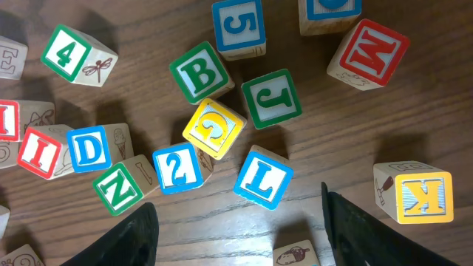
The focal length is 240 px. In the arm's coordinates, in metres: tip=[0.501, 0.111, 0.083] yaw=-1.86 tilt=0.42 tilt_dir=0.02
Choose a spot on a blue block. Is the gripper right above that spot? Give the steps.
Blue block: pixel (174, 159)
Going straight down, the gripper lands at: (246, 184)
Gap right in the picture ≈ -0.047 m
Gap up in the picture ≈ 0.015 m
Picture right, in the arm's axes = (cos(yaw), sin(yaw)) = (cos(-1.86), sin(-1.86)) = (-0.285, -0.958)
Picture up, in the arm's axes = (-sin(yaw), cos(yaw)) = (0.958, -0.285)
Move = gap right × picture right + gap up × picture up = -0.047 × (-0.285, -0.958) + 0.015 × (0.958, -0.285) = (0.028, 0.041) m
New position = tip + move = (0.501, 0.111) + (0.028, 0.041) = (0.529, 0.152) m
Distance to move = √(0.028² + 0.041²) = 0.050 m
Lined up (within 0.02 m)? 0.050 ≥ 0.02, so no
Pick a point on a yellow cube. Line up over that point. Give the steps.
Yellow cube: pixel (216, 125)
Going straight down, the gripper lands at: (246, 184)
Gap right in the picture ≈ -0.019 m
Gap up in the picture ≈ 0.037 m
Picture right, in the arm's axes = (cos(yaw), sin(yaw)) = (cos(-1.86), sin(-1.86)) = (-0.285, -0.958)
Picture up, in the arm's axes = (-sin(yaw), cos(yaw)) = (0.958, -0.285)
Move = gap right × picture right + gap up × picture up = -0.019 × (-0.285, -0.958) + 0.037 × (0.958, -0.285) = (0.041, 0.008) m
New position = tip + move = (0.501, 0.111) + (0.041, 0.008) = (0.542, 0.119) m
Distance to move = √(0.041² + 0.008²) = 0.042 m
Lined up to begin with (within 0.02 m)? 0.042 ≥ 0.02, so no
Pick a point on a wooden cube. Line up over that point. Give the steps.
Wooden cube: pixel (412, 185)
Going straight down, the gripper lands at: (246, 184)
Gap right in the picture ≈ 0.097 m
Gap up in the picture ≈ 0.003 m
Picture right, in the arm's axes = (cos(yaw), sin(yaw)) = (cos(-1.86), sin(-1.86)) = (-0.285, -0.958)
Picture up, in the arm's axes = (-sin(yaw), cos(yaw)) = (0.958, -0.285)
Move = gap right × picture right + gap up × picture up = 0.097 × (-0.285, -0.958) + 0.003 × (0.958, -0.285) = (-0.025, -0.094) m
New position = tip + move = (0.501, 0.111) + (-0.025, -0.094) = (0.476, 0.017) m
Distance to move = √((-0.025)² + (-0.094)²) = 0.097 m
Lined up to begin with (within 0.02 m)? 0.097 ≥ 0.02, so no
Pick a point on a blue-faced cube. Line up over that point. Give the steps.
Blue-faced cube: pixel (239, 23)
Going straight down, the gripper lands at: (246, 184)
Gap right in the picture ≈ -0.005 m
Gap up in the picture ≈ 0.099 m
Picture right, in the arm's axes = (cos(yaw), sin(yaw)) = (cos(-1.86), sin(-1.86)) = (-0.285, -0.958)
Picture up, in the arm's axes = (-sin(yaw), cos(yaw)) = (0.958, -0.285)
Move = gap right × picture right + gap up × picture up = -0.005 × (-0.285, -0.958) + 0.099 × (0.958, -0.285) = (0.096, -0.023) m
New position = tip + move = (0.501, 0.111) + (0.096, -0.023) = (0.597, 0.088) m
Distance to move = √(0.096² + (-0.023)²) = 0.099 m
Lined up to begin with (within 0.02 m)? 0.099 ≥ 0.02, so no
